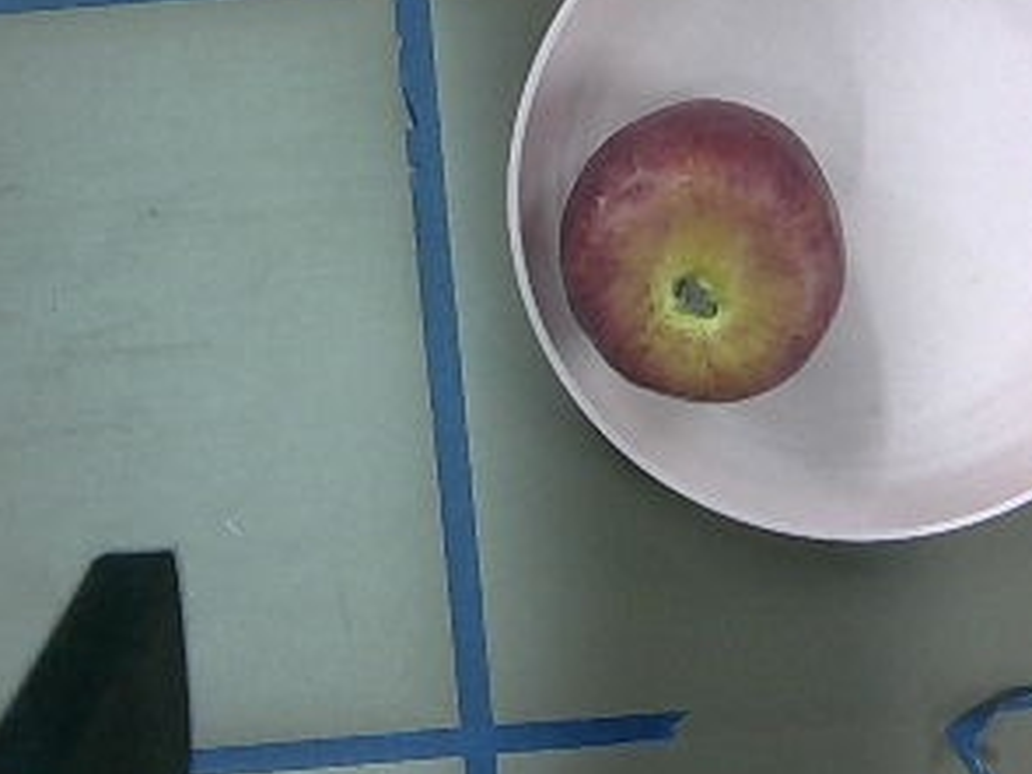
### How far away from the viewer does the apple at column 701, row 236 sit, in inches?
15.4 in

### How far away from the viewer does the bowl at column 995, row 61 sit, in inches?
17.9 in

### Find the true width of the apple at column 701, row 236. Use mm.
69 mm

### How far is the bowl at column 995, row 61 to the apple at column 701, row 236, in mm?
118 mm

